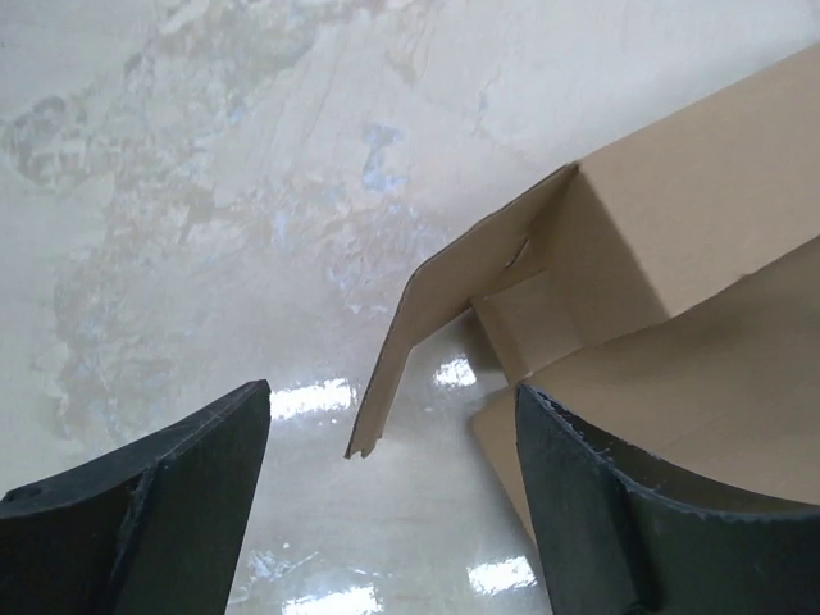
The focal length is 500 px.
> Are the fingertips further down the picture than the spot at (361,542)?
No.
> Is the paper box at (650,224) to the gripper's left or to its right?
Right.
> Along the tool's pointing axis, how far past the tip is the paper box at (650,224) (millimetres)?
Roughly 48 millimetres.
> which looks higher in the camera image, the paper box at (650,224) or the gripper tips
The paper box at (650,224).
